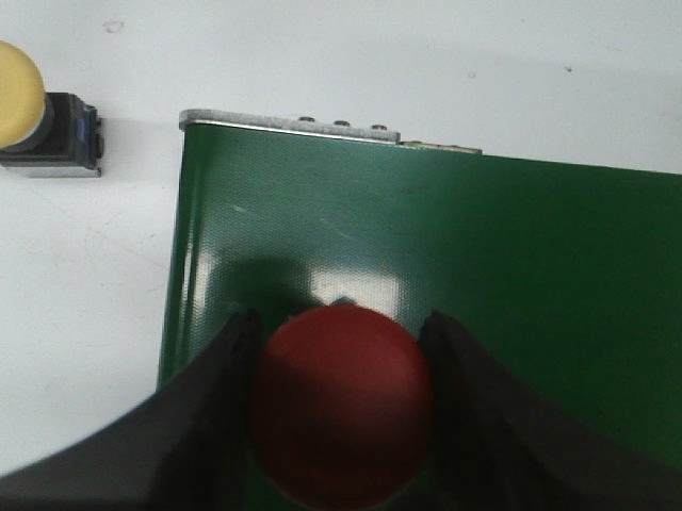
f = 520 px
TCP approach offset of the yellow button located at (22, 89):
8.9cm
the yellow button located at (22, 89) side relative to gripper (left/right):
left
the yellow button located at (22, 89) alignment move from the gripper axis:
left: 10.6cm, up: 5.5cm
